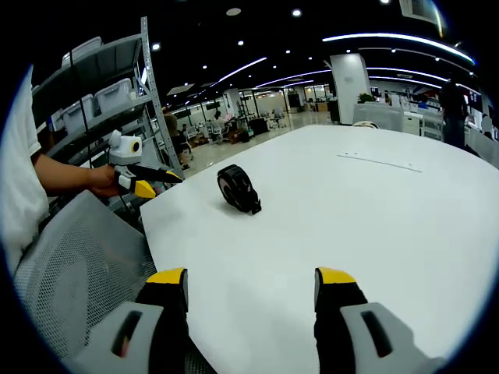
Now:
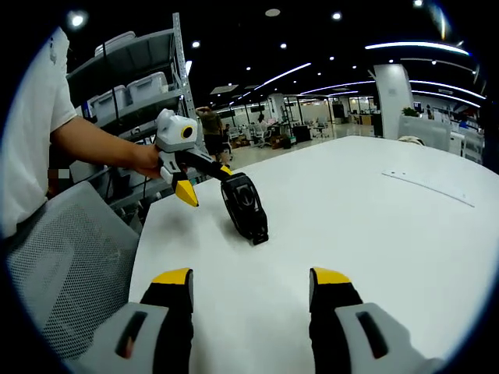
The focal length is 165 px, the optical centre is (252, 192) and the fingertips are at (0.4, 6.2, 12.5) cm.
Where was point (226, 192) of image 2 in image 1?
[226, 179]
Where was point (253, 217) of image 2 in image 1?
[248, 196]
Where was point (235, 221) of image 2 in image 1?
[234, 201]
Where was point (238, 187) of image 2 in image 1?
[236, 174]
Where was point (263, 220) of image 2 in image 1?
[255, 197]
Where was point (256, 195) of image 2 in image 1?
[248, 179]
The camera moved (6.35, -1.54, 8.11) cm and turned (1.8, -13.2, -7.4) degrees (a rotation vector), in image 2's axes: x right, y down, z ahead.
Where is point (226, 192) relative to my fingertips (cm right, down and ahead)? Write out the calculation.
Match in image 1: (226, 179)
Lens distortion: small
With the camera's turn undone = (226, 179) rotated by (-1.8, 13.2, 7.4) degrees = (266, 184)
Disparity in x = 266 - 226 = 40 px
Pixels from centre = 266 - 252 = 14 px
Depth = (focal length × move right - pixels from centre × move ahead) / disparity = (165 × 6.35 - 14 × 8.11) / 40 = (1047.75 - 113.54) / 40 = 934.21 / 40 = 23.4 cm
Right of the camera = (x - centre x) × depth / focal length = (226 - 252) × 23.4 / 165 = -3.7 cm
Down from the camera = (y - centre y) × depth / focal length = (192 - 192) × 23.4 / 165 = 0.0 cm
From the fingertips = (right, down, depth) - fingertips = (-3.7, 0.0, 23.4) - (0.4, 6.2, 12.5) = (-4.1, -6.2, 10.9) cm
Would the fingertips close on that exact spot? no
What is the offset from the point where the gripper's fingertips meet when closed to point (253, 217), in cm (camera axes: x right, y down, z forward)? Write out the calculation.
Match in image 1: (248, 196)
Lens distortion: small
With the camera's turn undone = (248, 196) rotated by (-1.8, 13.2, 7.4) degrees = (286, 203)
Disparity in x = 286 - 253 = 33 px
Pixels from centre = 286 - 252 = 34 px
Depth = (focal length × move right - pixels from centre × move ahead) / disparity = (165 × 6.35 - 34 × 8.11) / 33 = (1047.75 - 275.74) / 33 = 772.01 / 33 = 23.4 cm
Right of the camera = (x - centre x) × depth / focal length = (253 - 252) × 23.4 / 165 = 0.1 cm
Down from the camera = (y - centre y) × depth / focal length = (217 - 192) × 23.4 / 165 = 3.5 cm
From the fingertips = (right, down, depth) - fingertips = (0.1, 3.5, 23.4) - (0.4, 6.2, 12.5) = (-0.3, -2.7, 10.9) cm
Would the fingertips close on that exact spot? no
